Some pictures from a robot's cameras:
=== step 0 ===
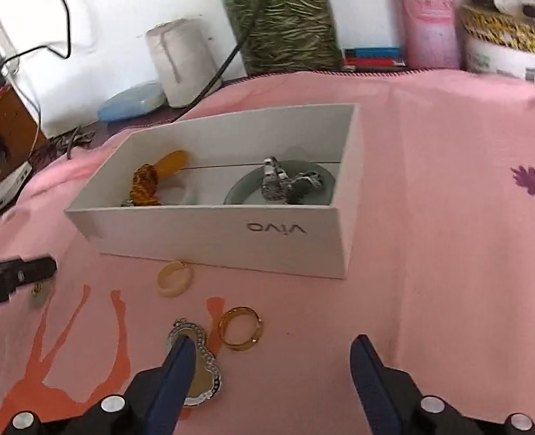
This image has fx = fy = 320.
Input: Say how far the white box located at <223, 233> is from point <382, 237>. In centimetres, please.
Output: 8.2 cm
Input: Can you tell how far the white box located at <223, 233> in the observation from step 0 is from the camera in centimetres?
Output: 15.4 cm
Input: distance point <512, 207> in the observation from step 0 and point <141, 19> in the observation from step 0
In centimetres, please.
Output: 48.9 cm
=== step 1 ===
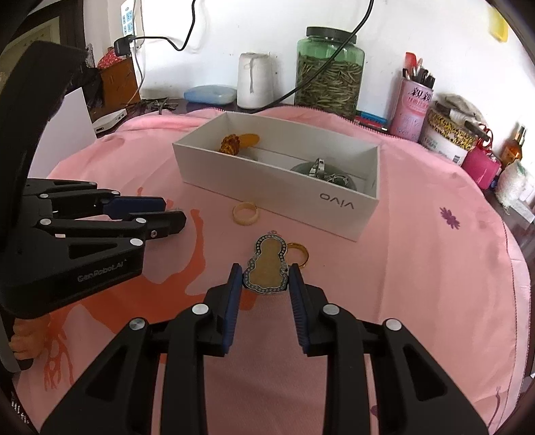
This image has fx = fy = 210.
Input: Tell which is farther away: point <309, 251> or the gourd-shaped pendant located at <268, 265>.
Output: point <309, 251>
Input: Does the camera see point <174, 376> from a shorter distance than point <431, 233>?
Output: yes
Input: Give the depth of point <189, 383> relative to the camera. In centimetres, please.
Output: 4.0 cm
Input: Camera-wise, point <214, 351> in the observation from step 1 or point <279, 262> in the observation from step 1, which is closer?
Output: point <214, 351> in the observation from step 1
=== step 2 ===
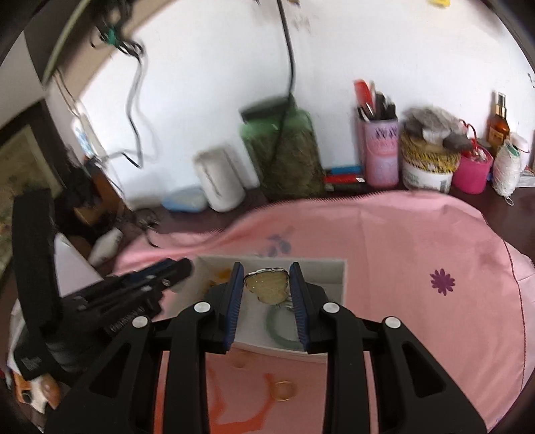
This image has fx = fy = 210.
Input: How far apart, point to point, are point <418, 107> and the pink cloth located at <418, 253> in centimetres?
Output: 24.4 cm
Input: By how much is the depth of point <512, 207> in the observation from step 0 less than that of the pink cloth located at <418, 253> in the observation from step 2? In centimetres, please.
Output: 4.9 cm
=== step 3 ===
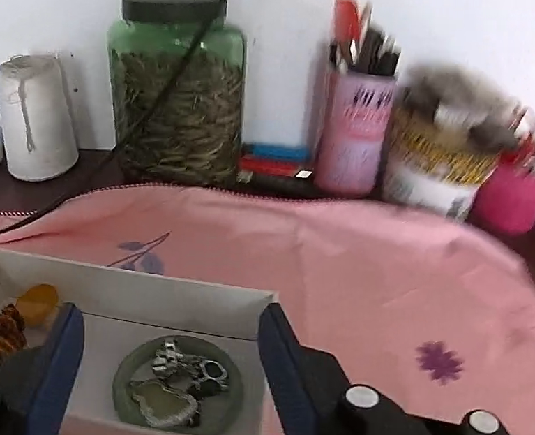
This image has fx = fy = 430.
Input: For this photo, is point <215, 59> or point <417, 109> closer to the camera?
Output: point <215, 59>
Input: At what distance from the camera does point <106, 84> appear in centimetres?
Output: 39.3 cm
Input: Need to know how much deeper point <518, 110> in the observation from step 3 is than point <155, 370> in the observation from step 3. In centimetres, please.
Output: 15.3 cm
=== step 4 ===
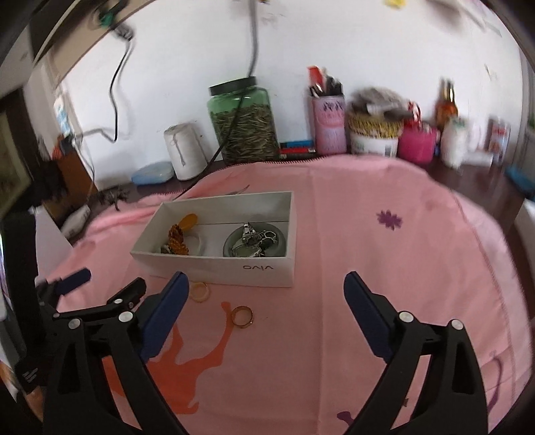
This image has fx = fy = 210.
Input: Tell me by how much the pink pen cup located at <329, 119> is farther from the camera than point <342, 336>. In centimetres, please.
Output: 17.1 cm
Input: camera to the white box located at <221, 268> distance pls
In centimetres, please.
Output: 18.4 cm
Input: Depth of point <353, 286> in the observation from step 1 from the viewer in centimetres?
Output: 13.4 cm
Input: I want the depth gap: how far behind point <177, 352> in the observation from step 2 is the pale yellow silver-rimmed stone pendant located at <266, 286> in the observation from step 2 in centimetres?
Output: 7.6 cm
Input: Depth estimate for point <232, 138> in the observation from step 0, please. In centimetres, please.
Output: 22.7 cm
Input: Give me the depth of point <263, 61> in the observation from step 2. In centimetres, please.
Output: 25.8 cm
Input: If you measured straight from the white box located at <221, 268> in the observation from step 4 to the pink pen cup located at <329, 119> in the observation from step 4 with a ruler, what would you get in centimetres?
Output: 29.5 cm
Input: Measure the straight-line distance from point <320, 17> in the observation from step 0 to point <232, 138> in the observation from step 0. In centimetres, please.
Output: 16.9 cm
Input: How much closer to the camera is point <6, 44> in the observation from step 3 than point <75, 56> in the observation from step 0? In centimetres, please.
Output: 8.4 cm
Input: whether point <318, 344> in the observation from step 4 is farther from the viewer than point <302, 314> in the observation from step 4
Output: no
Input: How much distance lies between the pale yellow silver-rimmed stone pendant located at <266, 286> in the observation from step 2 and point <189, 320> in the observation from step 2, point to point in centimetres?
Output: 6.7 cm
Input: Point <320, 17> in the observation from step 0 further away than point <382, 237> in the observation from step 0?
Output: yes
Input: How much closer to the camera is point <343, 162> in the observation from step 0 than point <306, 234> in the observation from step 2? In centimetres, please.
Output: 14.6 cm
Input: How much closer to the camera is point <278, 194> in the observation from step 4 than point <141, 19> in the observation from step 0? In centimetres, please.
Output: 14.9 cm
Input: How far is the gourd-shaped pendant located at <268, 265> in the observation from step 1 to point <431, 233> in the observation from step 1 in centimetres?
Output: 16.9 cm
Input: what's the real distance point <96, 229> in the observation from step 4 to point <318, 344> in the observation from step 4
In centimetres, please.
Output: 44.8 cm
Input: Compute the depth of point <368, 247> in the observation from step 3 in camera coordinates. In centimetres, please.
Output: 34.3 cm
